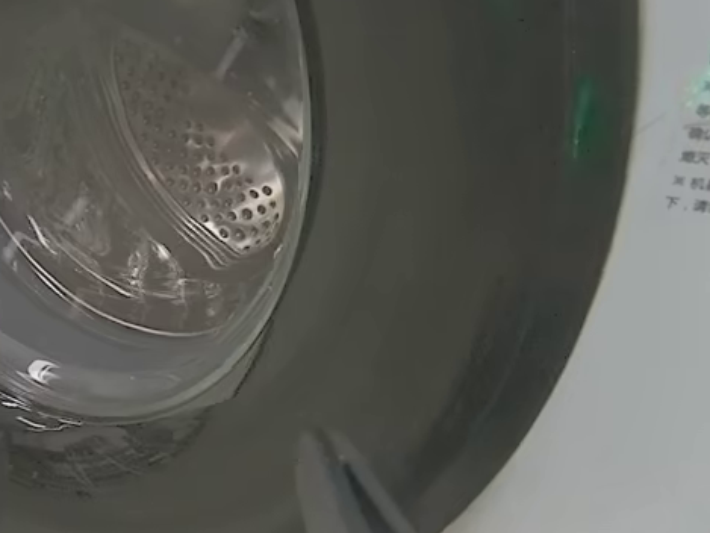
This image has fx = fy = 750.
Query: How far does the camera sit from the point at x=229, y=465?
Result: ~32.7 cm
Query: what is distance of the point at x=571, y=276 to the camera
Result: ~23.5 cm
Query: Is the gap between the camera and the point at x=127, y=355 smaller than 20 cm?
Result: no
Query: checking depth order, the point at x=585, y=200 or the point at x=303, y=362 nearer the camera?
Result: the point at x=585, y=200
